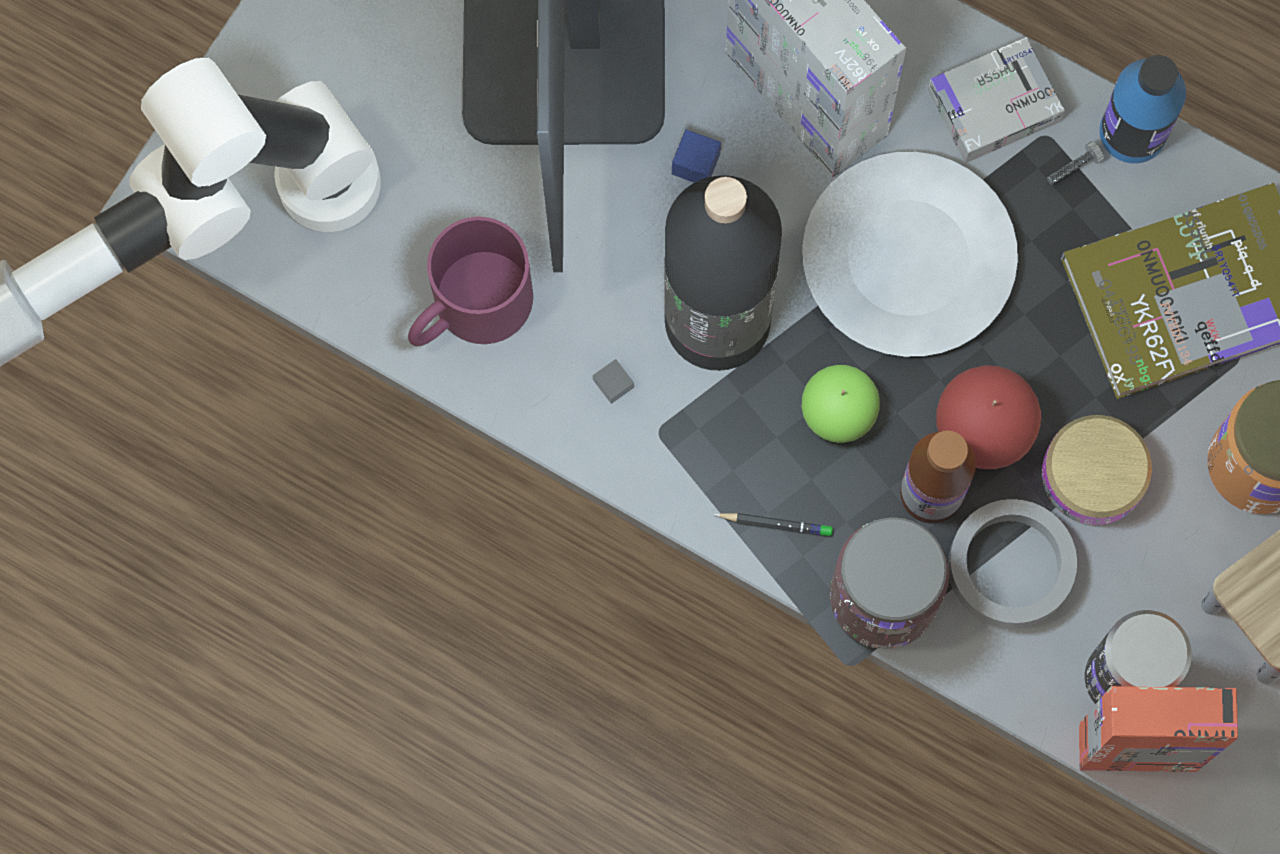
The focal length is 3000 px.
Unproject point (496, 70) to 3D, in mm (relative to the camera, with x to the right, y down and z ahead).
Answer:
(-121, -300, 2525)

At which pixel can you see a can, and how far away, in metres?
(1096, 470), 2.408 metres

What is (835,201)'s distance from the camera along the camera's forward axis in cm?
249.0

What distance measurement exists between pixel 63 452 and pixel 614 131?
1116mm

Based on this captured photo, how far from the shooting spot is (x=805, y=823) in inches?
129.08

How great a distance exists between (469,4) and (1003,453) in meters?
0.595

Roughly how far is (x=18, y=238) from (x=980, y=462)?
146.6cm

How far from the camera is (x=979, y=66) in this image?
8.214ft

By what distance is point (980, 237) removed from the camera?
8.154ft

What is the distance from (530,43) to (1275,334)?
664 millimetres

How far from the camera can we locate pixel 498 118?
2.514 m

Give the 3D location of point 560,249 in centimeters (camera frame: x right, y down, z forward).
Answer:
(-6.1, -13.7, 231.2)

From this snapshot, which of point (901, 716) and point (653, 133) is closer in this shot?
point (653, 133)

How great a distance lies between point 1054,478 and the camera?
2.407 metres

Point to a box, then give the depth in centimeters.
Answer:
(1157, 728), 221.0 centimeters

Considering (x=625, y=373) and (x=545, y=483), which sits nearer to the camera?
(x=625, y=373)

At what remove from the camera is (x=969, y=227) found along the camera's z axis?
2490 millimetres

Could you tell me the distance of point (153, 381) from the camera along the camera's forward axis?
3409mm

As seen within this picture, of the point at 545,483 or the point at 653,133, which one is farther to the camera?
the point at 545,483
